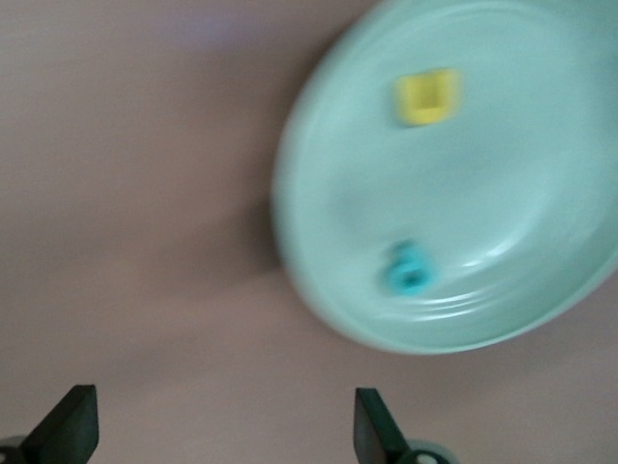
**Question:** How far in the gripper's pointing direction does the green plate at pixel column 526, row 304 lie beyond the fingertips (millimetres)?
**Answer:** Along where the gripper points, the separation between its tips and the green plate at pixel column 526, row 304 is 95 mm.

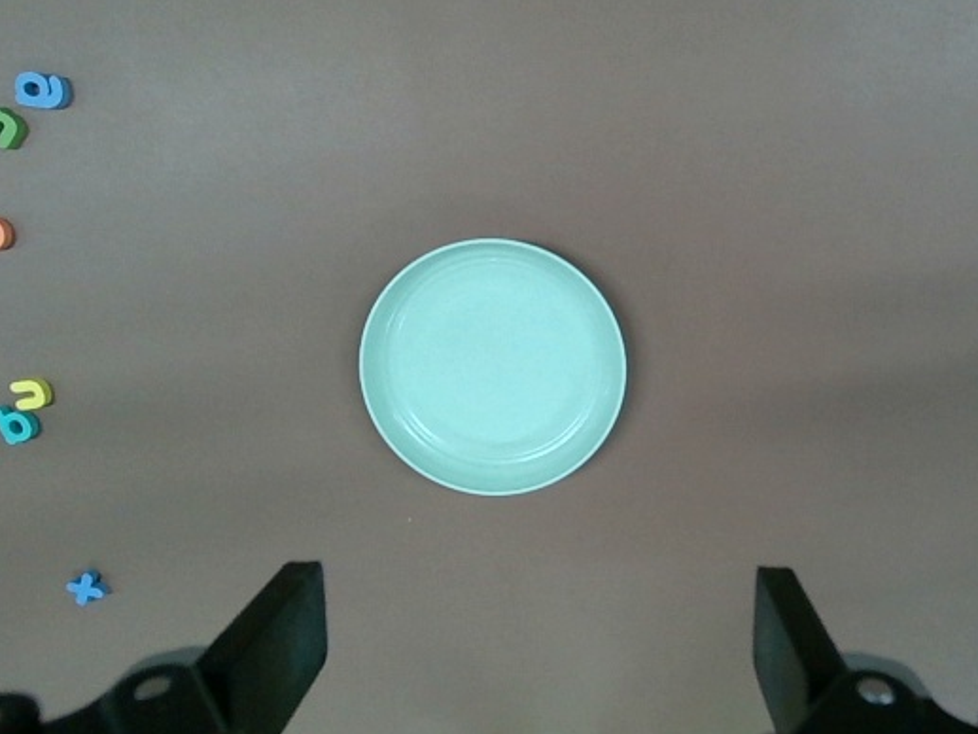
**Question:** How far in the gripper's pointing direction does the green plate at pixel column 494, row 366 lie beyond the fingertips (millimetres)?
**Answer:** Along where the gripper points, the separation between its tips and the green plate at pixel column 494, row 366 is 403 mm.

